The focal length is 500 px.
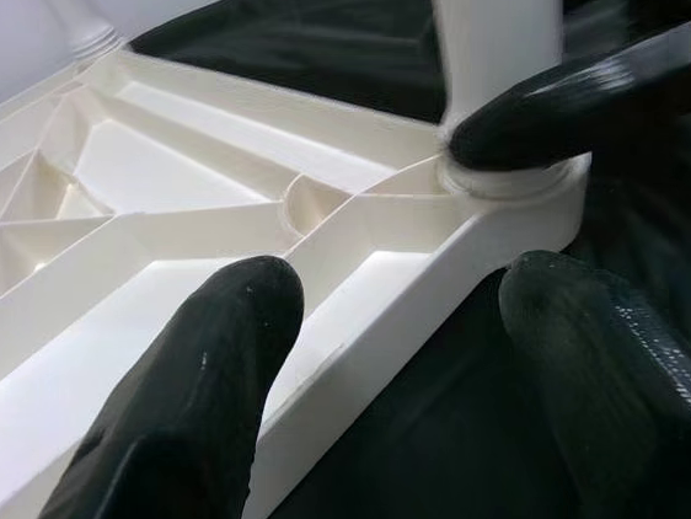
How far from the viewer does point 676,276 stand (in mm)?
168

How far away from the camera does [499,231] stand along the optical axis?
0.18m

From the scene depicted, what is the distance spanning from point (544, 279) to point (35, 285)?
0.755 feet

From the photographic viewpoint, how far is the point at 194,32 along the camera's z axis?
50.1cm

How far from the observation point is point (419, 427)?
161 mm

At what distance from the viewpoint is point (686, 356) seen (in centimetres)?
6.1

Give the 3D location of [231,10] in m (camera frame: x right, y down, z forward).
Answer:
(-0.120, -0.262, 0.524)

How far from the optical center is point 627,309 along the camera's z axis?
0.07 m

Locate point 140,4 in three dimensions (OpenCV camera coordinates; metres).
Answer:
(-0.202, -0.252, 0.494)

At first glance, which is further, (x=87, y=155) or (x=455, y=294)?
(x=87, y=155)

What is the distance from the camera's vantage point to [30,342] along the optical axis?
23.3 centimetres

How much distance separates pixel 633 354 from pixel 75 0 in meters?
0.52

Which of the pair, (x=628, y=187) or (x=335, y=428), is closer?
(x=335, y=428)

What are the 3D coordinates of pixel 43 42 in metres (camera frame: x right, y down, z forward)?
(-0.270, -0.195, 0.450)

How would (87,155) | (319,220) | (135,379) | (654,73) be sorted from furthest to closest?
(87,155)
(319,220)
(654,73)
(135,379)

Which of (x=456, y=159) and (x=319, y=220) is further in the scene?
(x=319, y=220)

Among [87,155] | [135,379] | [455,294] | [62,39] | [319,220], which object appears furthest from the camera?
[62,39]

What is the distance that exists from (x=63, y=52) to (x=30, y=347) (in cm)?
34.3

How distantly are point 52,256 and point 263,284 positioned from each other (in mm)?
232

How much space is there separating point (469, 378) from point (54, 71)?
0.48 m

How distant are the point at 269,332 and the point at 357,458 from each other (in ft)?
0.30

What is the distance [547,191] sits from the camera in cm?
17.4

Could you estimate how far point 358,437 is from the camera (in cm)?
16.5
